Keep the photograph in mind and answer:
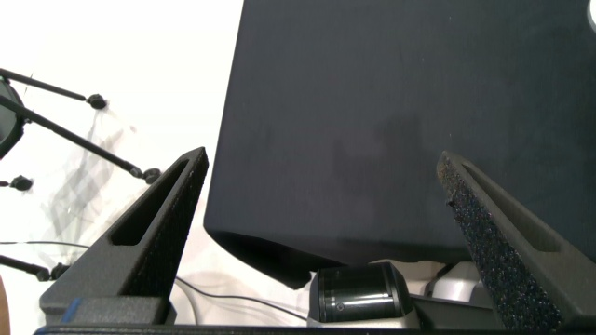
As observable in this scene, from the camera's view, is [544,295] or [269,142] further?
[269,142]

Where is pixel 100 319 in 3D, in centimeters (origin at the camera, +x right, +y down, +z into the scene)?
(-4.1, 3.2, 6.2)

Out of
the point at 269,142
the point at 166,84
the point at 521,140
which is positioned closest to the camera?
the point at 521,140

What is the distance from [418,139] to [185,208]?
0.358m

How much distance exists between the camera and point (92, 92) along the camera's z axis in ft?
5.982

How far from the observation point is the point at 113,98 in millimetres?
1745

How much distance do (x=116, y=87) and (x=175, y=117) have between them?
1.737 ft

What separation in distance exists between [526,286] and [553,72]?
1.366 feet

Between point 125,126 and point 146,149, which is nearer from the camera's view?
point 146,149

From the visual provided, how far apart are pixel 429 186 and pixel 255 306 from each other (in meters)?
0.976

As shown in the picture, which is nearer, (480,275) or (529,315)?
(529,315)

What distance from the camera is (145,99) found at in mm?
1652

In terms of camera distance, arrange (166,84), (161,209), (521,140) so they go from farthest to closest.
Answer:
(166,84) > (521,140) > (161,209)

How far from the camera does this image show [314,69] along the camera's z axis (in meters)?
0.476

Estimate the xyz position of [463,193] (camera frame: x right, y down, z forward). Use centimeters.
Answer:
(5.8, 0.9, 10.5)

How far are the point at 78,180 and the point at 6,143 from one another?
0.539m

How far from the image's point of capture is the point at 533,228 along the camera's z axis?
8.6cm

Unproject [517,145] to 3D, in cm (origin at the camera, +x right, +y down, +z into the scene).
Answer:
(26.2, -2.6, 35.8)

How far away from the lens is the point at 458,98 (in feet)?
1.296

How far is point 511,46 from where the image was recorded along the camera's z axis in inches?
15.41

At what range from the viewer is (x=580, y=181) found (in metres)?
0.328

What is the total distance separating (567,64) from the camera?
365 mm

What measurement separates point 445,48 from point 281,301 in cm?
100.0
